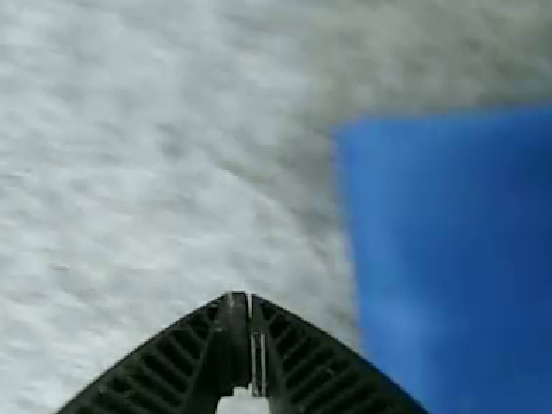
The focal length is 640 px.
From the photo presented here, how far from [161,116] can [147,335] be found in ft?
0.187

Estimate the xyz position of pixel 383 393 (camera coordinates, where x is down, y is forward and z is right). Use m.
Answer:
(0.028, 0.097, 0.016)

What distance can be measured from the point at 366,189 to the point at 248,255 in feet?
0.103

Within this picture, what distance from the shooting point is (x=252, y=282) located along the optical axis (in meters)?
0.150

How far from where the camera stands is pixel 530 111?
128mm

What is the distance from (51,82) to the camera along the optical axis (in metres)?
0.124

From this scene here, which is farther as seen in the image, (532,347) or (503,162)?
(532,347)

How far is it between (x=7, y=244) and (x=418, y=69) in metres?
0.095

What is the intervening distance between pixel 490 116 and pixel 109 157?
0.078 metres

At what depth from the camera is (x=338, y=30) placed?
12.3 cm

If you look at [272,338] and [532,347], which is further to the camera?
[532,347]

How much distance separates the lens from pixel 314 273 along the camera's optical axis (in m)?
0.149

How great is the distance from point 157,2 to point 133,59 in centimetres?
1.2

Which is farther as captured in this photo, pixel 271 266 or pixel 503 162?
pixel 271 266

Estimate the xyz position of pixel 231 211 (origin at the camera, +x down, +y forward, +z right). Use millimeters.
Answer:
(1, 141, -10)

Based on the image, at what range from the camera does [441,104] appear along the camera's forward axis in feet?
0.428

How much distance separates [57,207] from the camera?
0.454ft

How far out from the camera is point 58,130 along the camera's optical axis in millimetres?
129

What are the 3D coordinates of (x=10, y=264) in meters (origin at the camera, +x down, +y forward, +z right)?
(0.013, 0.143, -0.059)

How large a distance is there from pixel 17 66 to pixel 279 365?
0.244 feet

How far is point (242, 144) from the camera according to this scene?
134 mm
